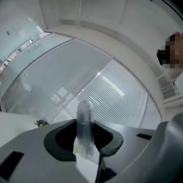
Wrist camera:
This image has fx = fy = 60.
How far off is point (124,98) from whoever took this picture?
79.1 cm
camera to point (47,109) longer than camera to point (106,77)? Yes or no?
no
I want the one farther from the camera, point (40,77) or point (70,42).
point (70,42)
Could you estimate how far point (40,101) is from the camera?
51.3 cm
What's the camera depth reading for point (68,57)?
81.4 cm
Q: distance between point (40,77) and point (70,42)?
102.2 cm
